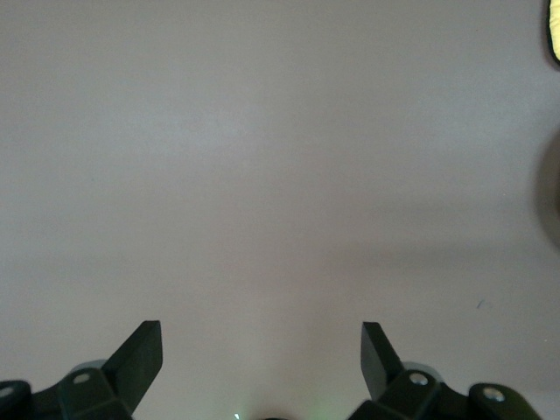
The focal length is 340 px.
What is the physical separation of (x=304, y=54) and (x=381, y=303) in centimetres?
45.6

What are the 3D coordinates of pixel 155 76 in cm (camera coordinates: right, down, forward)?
(-22.2, -23.9, 58.7)

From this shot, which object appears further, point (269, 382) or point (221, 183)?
point (269, 382)

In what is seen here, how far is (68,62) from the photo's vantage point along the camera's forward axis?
1.948 ft

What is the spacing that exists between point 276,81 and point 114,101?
0.290 meters

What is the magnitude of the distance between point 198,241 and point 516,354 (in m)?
0.621

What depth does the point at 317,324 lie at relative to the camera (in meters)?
0.632

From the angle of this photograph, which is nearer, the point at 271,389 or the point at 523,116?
the point at 523,116

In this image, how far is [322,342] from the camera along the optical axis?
637 mm

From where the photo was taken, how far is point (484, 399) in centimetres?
9.4

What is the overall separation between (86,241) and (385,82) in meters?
0.614

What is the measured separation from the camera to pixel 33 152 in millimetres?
621

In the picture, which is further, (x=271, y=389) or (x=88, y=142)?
(x=271, y=389)

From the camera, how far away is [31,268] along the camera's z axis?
0.655 m

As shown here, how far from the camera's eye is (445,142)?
1.879 ft

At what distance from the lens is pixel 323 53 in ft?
1.850

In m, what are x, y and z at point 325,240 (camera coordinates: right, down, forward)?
(0.077, 0.047, 0.608)

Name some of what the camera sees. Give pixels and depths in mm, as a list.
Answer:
- table (262,350): 647 mm
